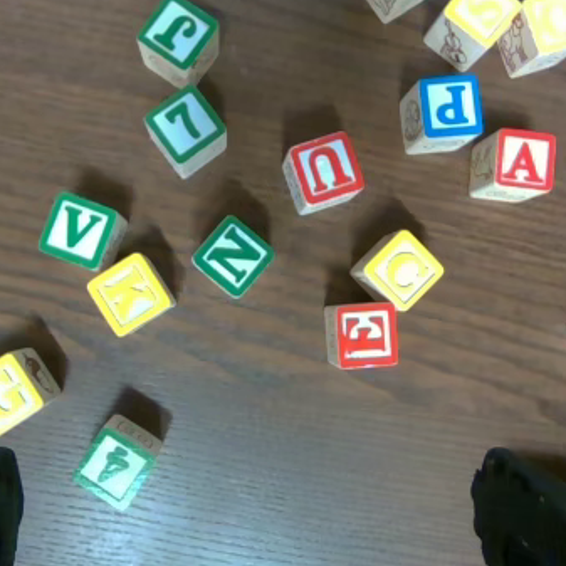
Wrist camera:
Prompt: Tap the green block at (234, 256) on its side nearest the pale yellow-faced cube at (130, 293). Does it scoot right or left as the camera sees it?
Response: right

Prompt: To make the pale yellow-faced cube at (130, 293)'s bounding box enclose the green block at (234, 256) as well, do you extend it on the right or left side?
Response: right

